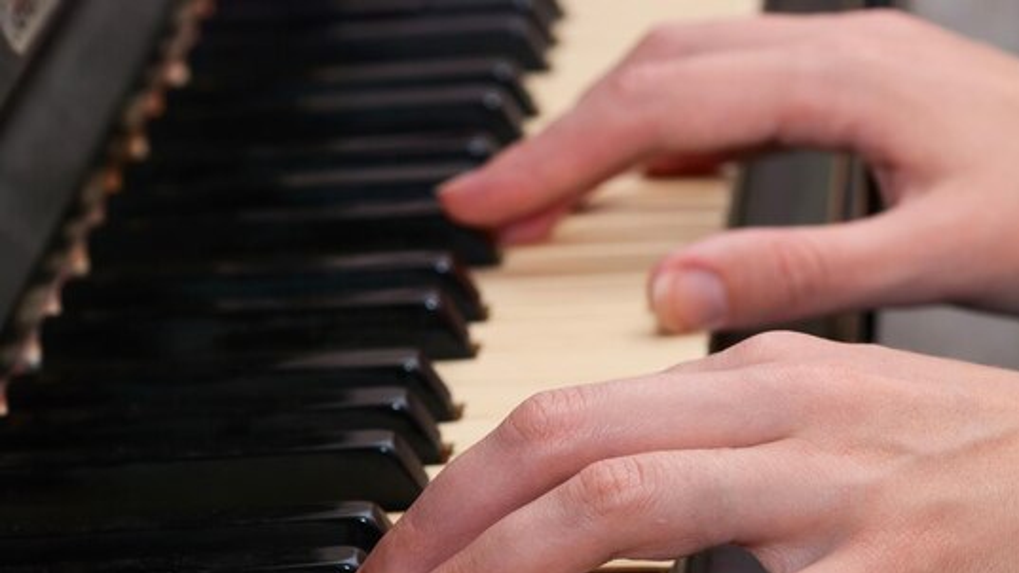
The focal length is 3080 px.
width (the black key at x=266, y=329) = 1.1 cm
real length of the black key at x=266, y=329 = 9.0 cm
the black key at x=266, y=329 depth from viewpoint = 65.6 cm
